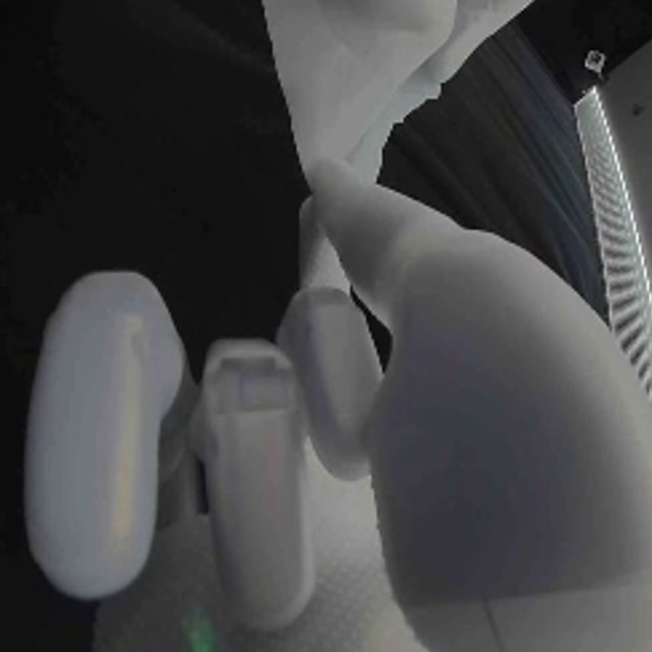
**In the actual world, the spot at pixel (647, 343) is how far from the spot at pixel (621, 169)?**
1.03 metres

**How far off is the spot at pixel (573, 92) from the spot at pixel (578, 41)?**
0.35 metres

**Depth of the spot at pixel (436, 169) from the viewer?**
0.91 metres

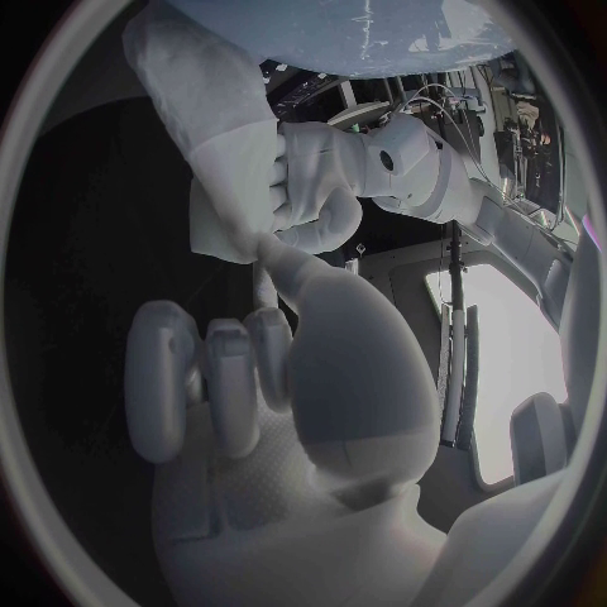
**In the actual world, the spot at pixel (400, 223) is how far from the spot at pixel (381, 261)?**
0.60 metres

**How far off is the spot at pixel (339, 229) from the spot at pixel (315, 141)?**
0.07 metres

**Depth of the spot at pixel (400, 223) from the viewer?**
2.32 metres

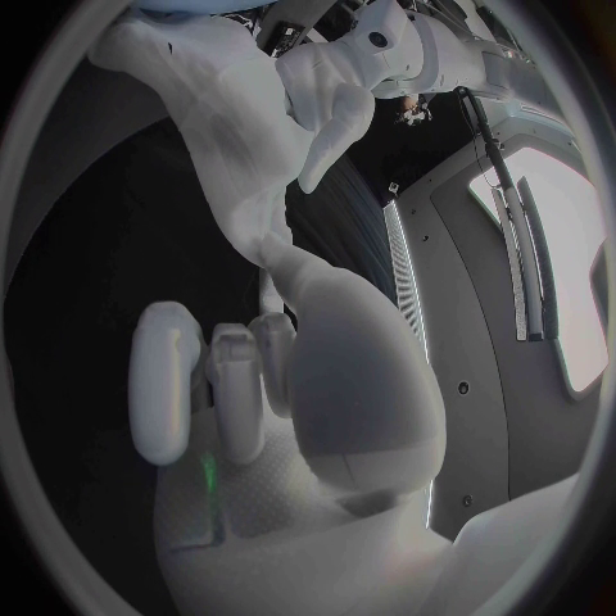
**In the actual world, the spot at pixel (440, 263) is how far from the spot at pixel (338, 256)?**
1.11 metres

**How far off is the spot at pixel (407, 241) from the spot at pixel (175, 239)?**
2.21 metres

**Depth of the spot at pixel (440, 263) from the viewer?**
1.30 metres

